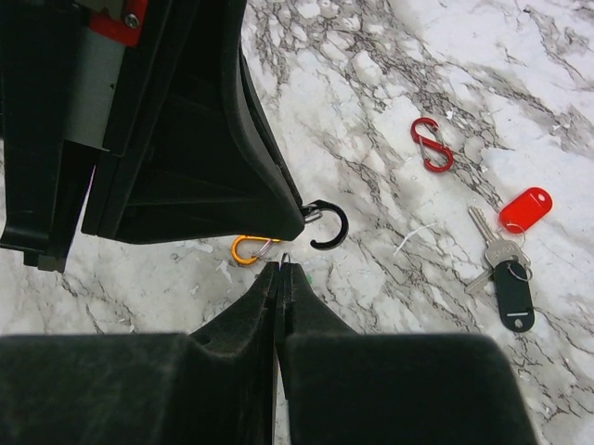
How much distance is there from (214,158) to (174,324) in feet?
0.580

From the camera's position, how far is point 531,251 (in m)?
0.263

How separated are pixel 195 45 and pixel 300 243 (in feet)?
0.662

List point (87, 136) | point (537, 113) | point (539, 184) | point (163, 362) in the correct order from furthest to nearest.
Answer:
1. point (537, 113)
2. point (539, 184)
3. point (87, 136)
4. point (163, 362)

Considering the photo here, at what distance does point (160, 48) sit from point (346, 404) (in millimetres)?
70

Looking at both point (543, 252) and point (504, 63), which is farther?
point (504, 63)

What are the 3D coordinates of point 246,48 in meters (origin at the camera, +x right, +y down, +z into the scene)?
(-0.049, -0.164, 0.339)

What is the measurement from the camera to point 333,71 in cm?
32.6

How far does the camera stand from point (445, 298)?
0.254 m

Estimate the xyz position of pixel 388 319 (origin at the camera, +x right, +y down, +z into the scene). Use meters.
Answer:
(0.062, 0.065, 0.251)

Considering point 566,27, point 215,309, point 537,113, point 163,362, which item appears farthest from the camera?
point 566,27

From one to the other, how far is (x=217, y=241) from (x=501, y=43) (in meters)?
0.310

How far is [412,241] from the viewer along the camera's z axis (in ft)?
0.882

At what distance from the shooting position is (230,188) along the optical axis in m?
0.130

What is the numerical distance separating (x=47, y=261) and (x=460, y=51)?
1.169 ft

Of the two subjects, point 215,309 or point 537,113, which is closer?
point 215,309

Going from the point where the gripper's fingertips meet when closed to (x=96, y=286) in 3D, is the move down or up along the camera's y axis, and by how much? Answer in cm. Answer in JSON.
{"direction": "down", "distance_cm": 2.7}

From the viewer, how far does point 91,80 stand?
0.221ft

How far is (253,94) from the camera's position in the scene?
0.411 feet

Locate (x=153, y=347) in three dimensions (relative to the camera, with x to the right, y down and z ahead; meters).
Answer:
(-0.013, 0.011, 0.033)

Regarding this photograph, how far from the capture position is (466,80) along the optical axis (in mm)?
317

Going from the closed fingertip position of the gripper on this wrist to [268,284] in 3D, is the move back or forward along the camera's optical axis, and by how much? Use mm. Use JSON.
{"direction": "back", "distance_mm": 34}

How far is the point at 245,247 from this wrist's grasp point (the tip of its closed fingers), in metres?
0.127

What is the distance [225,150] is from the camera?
0.114 metres

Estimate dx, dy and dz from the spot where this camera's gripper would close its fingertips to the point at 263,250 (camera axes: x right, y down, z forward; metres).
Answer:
(-0.020, 0.001, 0.122)

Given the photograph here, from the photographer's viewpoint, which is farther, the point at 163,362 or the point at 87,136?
the point at 87,136

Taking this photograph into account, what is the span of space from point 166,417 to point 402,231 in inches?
10.17
